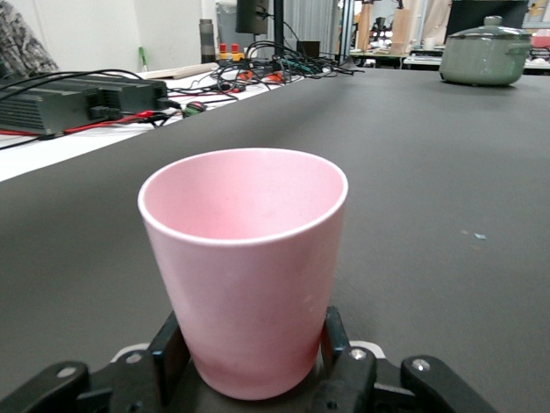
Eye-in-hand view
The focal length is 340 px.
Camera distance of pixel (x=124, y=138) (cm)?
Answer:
~49.8 cm
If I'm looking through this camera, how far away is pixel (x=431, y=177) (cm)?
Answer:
~35.5 cm
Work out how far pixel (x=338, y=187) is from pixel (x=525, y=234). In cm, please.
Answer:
~21.3 cm
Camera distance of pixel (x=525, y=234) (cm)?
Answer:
~25.4 cm
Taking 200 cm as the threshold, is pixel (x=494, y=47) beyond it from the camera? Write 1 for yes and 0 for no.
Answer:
0
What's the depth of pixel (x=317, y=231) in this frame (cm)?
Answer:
~9.4 cm
